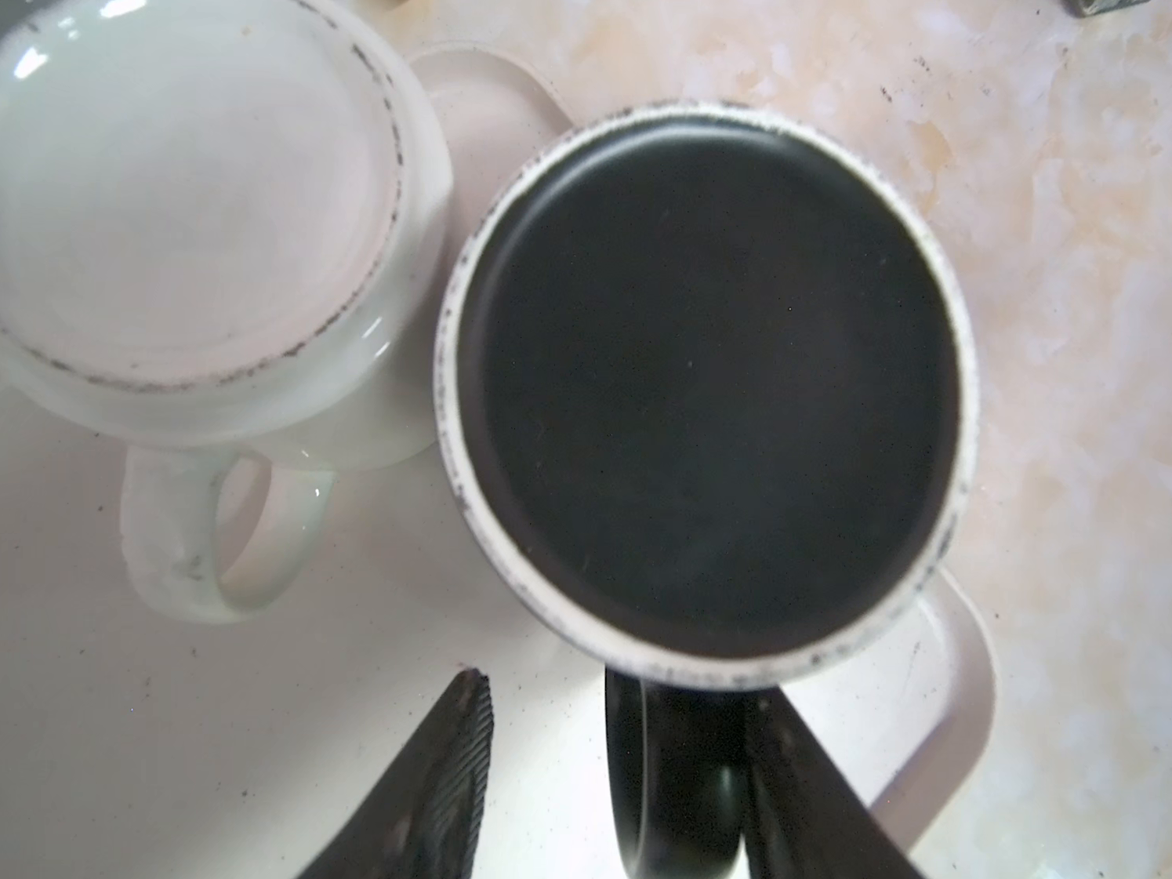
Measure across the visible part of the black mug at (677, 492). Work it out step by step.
Real size ≈ 7.5 cm
Endpoints: (501, 574), (973, 356)
Size in the image = √((973 − 501)² + (574 − 356)²) = 520 px
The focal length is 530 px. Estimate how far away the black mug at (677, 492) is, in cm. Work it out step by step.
Depth = focal length × real size ÷ size in the image = 530 × 7.5 ÷ 520 = 7.6 cm
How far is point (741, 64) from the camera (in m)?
0.20
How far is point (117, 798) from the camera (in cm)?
13.9
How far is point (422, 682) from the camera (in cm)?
15.2
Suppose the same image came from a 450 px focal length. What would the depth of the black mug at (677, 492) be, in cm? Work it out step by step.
Depth = focal length × real size ÷ size in the image = 450 × 7.5 ÷ 520 = 6.5 cm
